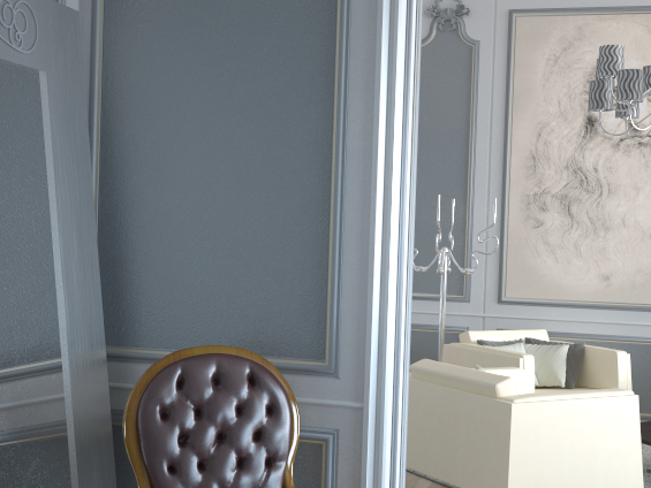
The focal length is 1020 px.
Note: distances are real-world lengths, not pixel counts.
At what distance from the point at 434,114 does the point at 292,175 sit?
370cm

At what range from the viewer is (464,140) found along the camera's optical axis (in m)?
6.49

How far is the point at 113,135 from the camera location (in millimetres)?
3135

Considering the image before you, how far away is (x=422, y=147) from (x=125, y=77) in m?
3.65

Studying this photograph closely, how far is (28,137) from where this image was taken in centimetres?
275

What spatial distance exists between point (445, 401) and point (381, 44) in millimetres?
1773

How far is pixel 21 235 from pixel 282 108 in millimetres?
832

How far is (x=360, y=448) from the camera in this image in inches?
115

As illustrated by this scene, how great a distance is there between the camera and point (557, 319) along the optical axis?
20.8ft

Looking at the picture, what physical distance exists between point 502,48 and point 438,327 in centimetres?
180

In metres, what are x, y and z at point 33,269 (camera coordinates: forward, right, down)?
(2.72, -0.78, 0.07)

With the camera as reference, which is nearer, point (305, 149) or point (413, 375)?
point (305, 149)

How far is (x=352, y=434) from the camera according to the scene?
2938 mm

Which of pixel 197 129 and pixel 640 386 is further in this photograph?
pixel 640 386

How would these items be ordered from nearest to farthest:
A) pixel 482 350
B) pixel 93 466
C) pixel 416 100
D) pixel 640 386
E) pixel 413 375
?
pixel 93 466, pixel 416 100, pixel 413 375, pixel 482 350, pixel 640 386

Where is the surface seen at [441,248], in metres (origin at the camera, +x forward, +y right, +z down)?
(6.01, 0.68, 0.02)

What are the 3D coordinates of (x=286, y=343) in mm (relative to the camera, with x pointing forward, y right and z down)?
(2990, -115, 292)

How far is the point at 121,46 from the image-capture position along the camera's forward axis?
3.13 m

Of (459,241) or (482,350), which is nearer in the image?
(482,350)

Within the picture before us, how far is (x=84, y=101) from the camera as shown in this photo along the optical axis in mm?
3034

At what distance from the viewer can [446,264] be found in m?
6.00

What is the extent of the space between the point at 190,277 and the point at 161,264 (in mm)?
103

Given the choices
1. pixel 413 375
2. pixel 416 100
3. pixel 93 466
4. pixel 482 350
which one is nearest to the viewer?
pixel 93 466
